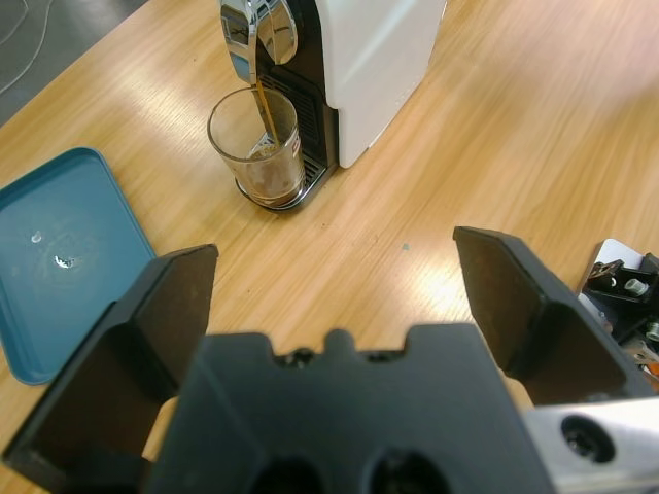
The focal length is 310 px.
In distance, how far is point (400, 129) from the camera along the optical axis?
14.65 inches

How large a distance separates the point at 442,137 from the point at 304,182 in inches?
7.16

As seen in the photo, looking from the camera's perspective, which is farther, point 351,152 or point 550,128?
point 550,128

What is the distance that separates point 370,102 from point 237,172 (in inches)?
5.66

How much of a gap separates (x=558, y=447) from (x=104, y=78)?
0.569 m

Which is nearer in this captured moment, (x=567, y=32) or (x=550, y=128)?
(x=550, y=128)

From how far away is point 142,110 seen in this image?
38.5 cm

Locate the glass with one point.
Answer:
(258,147)

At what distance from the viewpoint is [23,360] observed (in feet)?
0.977

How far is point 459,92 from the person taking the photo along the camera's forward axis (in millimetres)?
387

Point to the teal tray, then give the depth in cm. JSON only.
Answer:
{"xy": [57, 258], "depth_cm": 32.9}

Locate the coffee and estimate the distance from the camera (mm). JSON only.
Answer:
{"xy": [270, 182], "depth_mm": 275}

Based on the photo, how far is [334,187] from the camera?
35.1 cm

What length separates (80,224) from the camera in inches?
13.40

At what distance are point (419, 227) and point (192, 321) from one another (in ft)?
0.923

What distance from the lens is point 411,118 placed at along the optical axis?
37.7cm

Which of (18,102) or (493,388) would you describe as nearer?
(493,388)

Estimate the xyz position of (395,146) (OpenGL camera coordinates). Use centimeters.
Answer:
(7.1, 14.4, -36.5)

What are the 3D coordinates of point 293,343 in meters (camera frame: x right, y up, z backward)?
(-0.042, -0.076, -0.303)

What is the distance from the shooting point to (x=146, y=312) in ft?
0.251

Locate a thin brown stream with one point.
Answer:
(265,112)

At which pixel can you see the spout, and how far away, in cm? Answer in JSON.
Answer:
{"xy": [259, 25], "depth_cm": 18.7}
